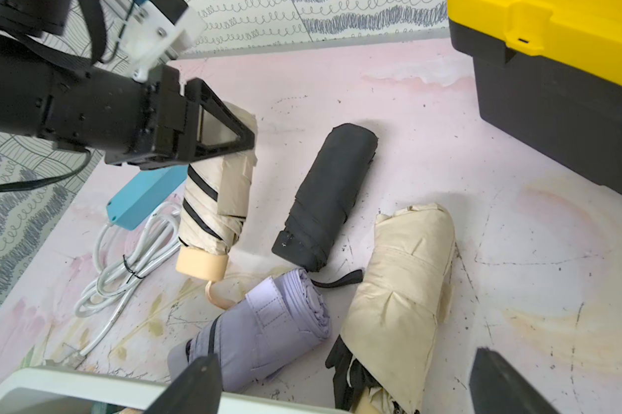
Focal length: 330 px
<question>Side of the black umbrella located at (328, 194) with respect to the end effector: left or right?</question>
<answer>left</answer>
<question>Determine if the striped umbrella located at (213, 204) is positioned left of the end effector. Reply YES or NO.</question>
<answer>YES</answer>
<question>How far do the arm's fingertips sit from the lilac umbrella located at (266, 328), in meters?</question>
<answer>~0.222 m</answer>
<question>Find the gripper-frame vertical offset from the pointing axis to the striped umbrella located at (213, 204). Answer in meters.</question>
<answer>down 0.069 m</answer>
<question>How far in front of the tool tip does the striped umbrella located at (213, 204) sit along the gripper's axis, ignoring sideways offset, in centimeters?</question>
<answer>~20.6 cm</answer>
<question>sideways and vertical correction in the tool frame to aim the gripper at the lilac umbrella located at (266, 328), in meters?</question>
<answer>left 0.068 m / down 0.152 m</answer>
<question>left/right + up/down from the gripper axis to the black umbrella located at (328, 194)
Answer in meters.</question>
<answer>left 0.016 m / down 0.075 m</answer>
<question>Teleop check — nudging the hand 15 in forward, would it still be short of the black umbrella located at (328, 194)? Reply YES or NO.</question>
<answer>NO</answer>
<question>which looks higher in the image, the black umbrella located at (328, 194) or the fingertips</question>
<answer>the black umbrella located at (328, 194)</answer>
